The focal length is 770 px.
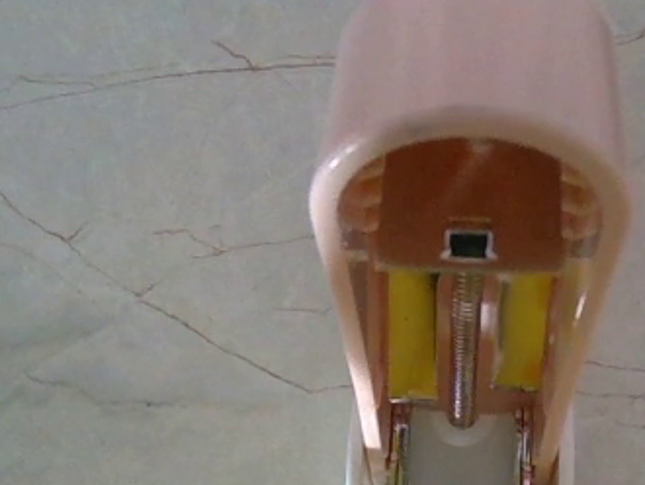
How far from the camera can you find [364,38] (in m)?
0.056

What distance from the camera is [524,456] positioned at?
0.084 m

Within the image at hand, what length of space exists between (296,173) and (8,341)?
0.172 ft

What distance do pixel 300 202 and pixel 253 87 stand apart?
2.0 cm

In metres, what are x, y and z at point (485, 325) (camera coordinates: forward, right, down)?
(0.075, 0.016, 0.008)

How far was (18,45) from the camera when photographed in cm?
13.3

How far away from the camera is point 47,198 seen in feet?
0.423

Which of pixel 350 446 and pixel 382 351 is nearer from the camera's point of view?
pixel 382 351

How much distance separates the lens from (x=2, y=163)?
0.430 feet

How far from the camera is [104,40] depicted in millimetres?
131

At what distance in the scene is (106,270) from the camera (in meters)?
0.125

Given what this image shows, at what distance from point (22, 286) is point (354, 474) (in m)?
0.061

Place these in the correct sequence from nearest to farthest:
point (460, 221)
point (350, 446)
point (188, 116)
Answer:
point (460, 221)
point (350, 446)
point (188, 116)

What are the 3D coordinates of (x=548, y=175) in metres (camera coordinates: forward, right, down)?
(0.058, 0.017, -0.005)

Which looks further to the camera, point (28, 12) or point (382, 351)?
point (28, 12)

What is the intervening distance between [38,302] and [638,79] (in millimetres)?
99

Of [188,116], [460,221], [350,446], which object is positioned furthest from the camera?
[188,116]

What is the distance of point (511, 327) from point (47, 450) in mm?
82

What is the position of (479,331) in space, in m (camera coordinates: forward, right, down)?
(0.075, 0.016, 0.009)

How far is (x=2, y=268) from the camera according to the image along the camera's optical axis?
0.129m

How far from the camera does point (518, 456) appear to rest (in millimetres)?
84

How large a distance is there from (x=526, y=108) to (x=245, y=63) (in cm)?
8.4
